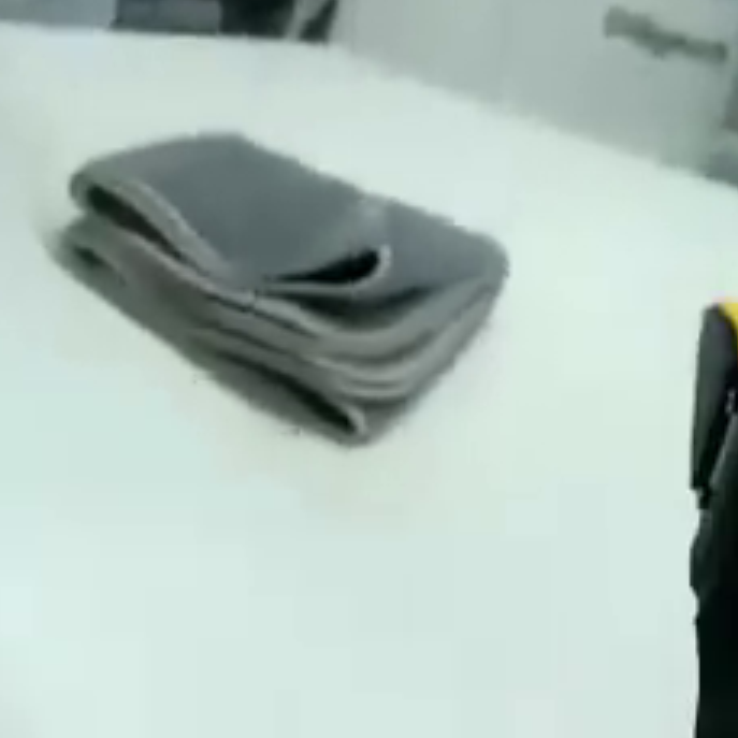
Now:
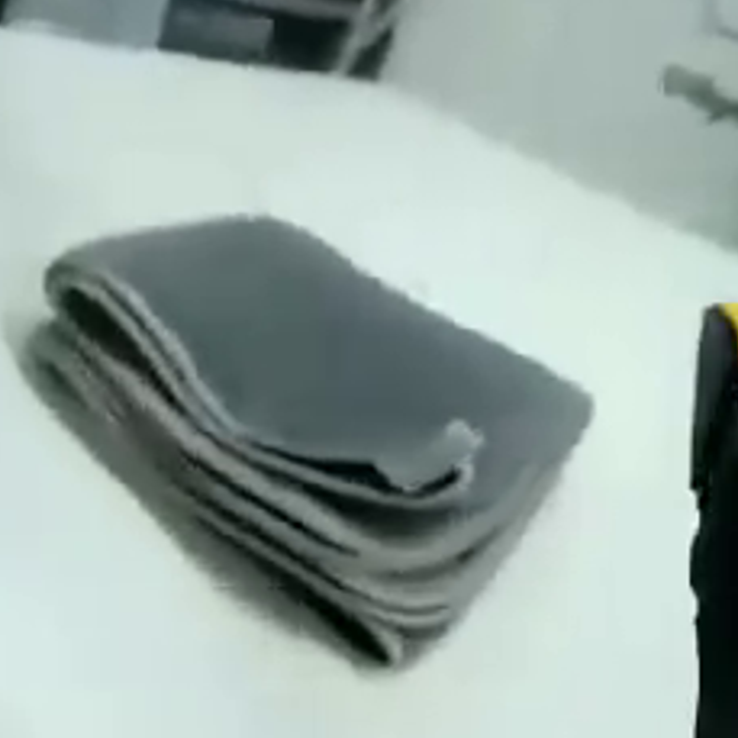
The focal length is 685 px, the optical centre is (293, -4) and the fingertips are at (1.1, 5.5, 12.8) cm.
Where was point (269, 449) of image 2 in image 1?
[254, 276]
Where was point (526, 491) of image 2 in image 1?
[465, 304]
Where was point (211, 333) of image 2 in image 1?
[204, 213]
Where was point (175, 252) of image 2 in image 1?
[171, 160]
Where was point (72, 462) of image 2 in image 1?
[105, 316]
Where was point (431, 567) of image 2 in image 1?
[387, 353]
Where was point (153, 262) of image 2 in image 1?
[155, 167]
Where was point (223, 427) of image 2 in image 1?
[218, 267]
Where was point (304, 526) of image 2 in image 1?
[284, 324]
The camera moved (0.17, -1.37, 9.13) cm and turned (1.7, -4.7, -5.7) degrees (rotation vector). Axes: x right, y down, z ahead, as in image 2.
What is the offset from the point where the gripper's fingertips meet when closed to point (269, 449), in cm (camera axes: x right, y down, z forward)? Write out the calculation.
In image 1: (254, 276)
Lens distortion: too large to triangulate
Estimated depth ≈ 17.6 cm
Right of the camera ≈ -0.8 cm
Down from the camera ≈ 13.9 cm
Offset = (right, down, depth) - fingertips = (-0.8, 13.9, 17.6) - (1.1, 5.5, 12.8) = (-1.9, 8.4, 4.8) cm
Between the fingers? no
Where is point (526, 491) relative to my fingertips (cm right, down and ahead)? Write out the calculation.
In image 1: (465, 304)
Lens distortion: too large to triangulate
Estimated depth ≈ 18.3 cm
Right of the camera ≈ 8.2 cm
Down from the camera ≈ 17.4 cm
Offset = (right, down, depth) - fingertips = (8.2, 17.4, 18.3) - (1.1, 5.5, 12.8) = (7.1, 11.9, 5.5) cm
Between the fingers? no
